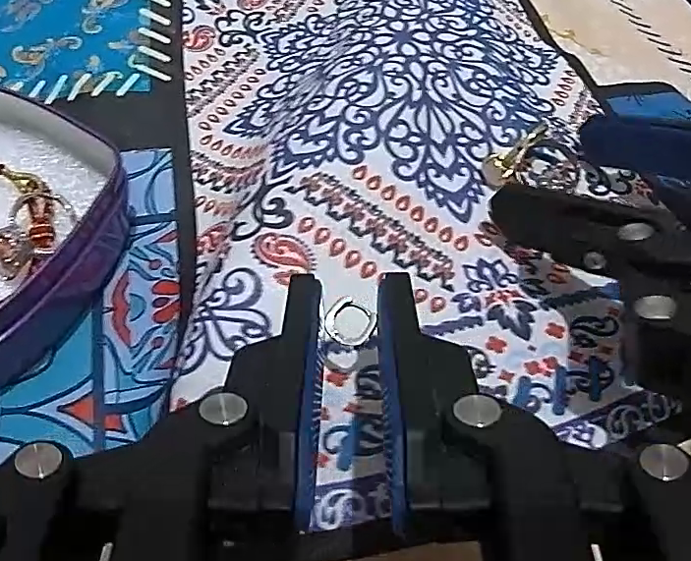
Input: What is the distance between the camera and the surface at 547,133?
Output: ~197 mm
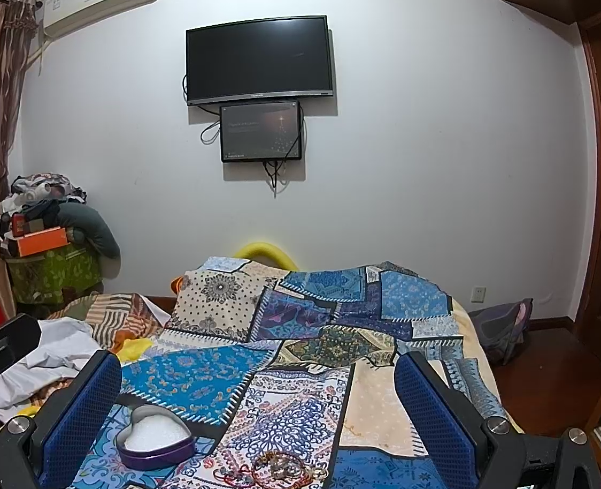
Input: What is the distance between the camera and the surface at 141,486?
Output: ~271 mm
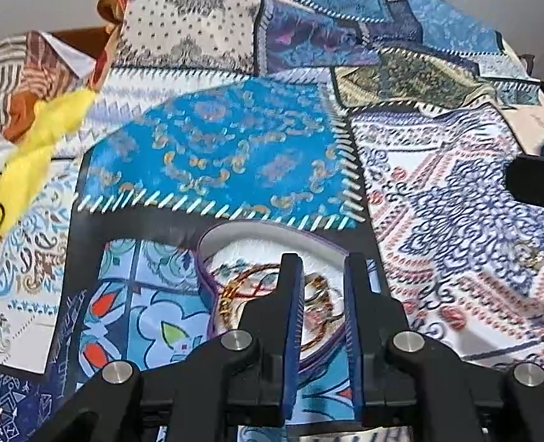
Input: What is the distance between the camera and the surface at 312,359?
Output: ~186 mm
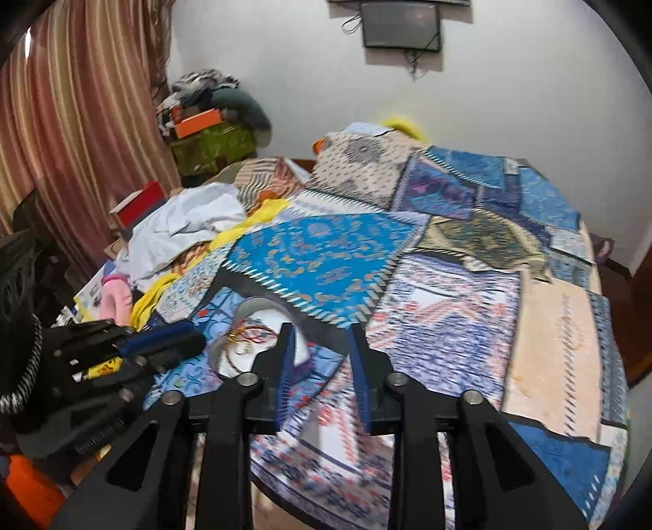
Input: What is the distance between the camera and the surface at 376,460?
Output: ~137 mm
